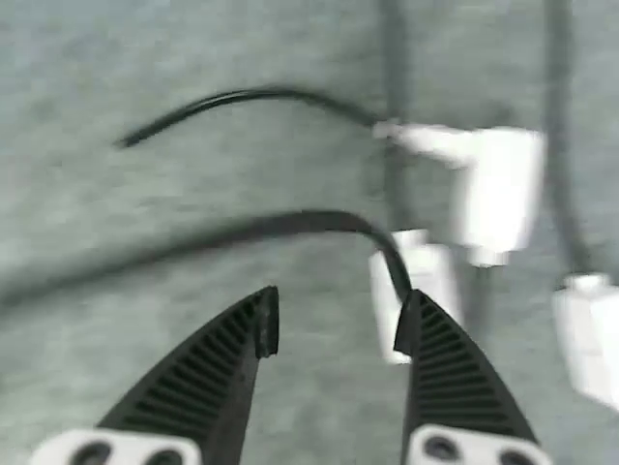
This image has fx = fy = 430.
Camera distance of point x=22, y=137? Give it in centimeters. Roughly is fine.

20 cm.

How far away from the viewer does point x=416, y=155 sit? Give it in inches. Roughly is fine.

8 in.

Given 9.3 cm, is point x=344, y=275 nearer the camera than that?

No.

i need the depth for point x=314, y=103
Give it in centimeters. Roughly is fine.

20 cm.

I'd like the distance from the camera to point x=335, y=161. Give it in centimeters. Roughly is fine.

20 cm.

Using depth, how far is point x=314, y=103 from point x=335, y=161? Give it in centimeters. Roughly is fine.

3 cm.

